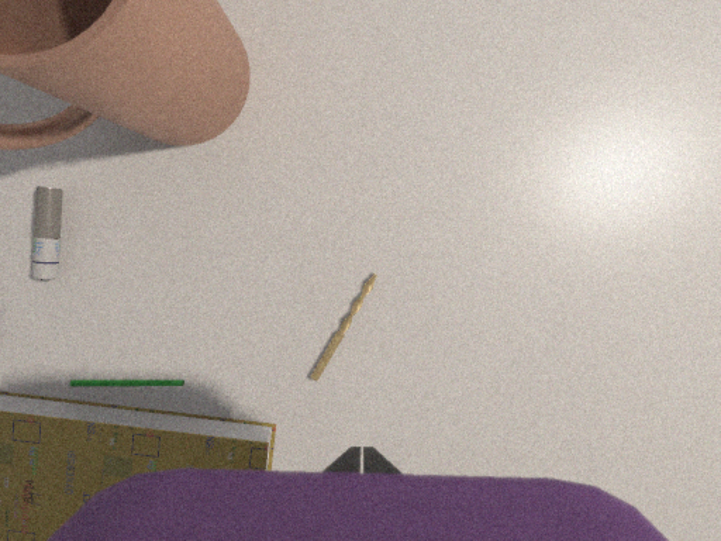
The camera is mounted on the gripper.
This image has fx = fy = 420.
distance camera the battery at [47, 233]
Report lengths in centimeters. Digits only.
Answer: 20.1
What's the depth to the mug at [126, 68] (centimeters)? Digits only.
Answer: 12.2
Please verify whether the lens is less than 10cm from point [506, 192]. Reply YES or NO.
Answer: NO
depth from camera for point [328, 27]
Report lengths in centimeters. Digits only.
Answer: 20.2
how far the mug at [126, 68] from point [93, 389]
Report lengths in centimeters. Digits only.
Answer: 17.0
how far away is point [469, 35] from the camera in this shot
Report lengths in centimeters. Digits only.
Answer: 20.3
